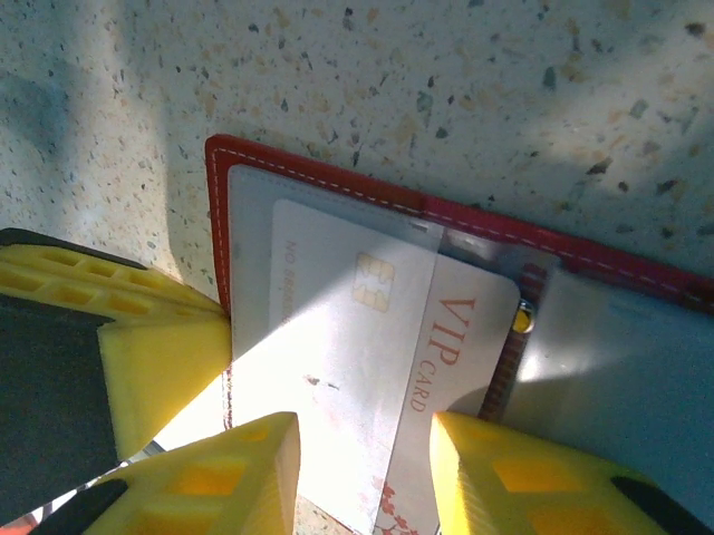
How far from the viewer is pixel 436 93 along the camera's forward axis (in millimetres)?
75

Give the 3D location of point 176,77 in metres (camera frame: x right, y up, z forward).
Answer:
(-0.046, 0.050, 0.110)

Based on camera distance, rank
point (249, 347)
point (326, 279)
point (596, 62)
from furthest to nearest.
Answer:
point (249, 347) > point (326, 279) > point (596, 62)

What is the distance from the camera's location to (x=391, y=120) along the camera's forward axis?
0.082 m

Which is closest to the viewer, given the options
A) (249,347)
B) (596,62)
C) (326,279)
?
(596,62)

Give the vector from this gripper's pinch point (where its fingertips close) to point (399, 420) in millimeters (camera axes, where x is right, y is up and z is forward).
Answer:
(8, 1, 6)

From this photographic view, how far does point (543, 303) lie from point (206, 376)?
9.0cm

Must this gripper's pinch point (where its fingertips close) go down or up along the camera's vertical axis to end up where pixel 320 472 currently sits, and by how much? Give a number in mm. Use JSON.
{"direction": "down", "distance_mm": 22}

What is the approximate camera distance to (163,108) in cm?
11.8

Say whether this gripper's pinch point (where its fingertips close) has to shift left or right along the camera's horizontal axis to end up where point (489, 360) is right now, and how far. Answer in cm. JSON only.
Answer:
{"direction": "right", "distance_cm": 2.3}

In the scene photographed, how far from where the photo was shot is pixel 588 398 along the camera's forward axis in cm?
7.2

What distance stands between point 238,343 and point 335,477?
46 mm

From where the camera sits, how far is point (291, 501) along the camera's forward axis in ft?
0.276

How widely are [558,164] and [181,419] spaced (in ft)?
0.564

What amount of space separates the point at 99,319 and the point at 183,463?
0.044 m

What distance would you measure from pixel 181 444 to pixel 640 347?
18.4 centimetres

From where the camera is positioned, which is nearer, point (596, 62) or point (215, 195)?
point (596, 62)

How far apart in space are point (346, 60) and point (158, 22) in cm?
5.8

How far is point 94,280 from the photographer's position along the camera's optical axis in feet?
0.380

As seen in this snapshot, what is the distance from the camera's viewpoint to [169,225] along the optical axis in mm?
136

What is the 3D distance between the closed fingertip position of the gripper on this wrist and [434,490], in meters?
0.020

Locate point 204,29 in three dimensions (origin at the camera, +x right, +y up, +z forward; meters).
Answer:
(-0.035, 0.056, 0.100)

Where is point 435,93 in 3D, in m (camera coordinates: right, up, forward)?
(0.013, 0.031, 0.076)

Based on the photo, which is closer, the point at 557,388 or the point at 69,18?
the point at 557,388

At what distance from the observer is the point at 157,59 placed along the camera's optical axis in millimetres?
112

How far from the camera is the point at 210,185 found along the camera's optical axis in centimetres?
11.4
